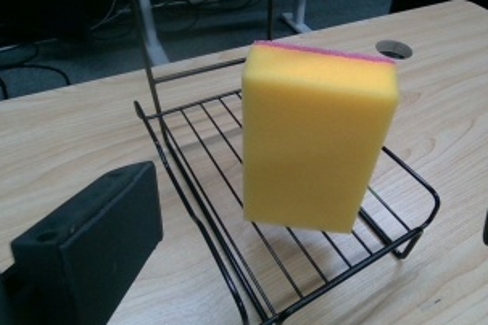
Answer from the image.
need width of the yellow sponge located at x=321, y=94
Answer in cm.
6.6

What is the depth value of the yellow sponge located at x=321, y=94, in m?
0.150

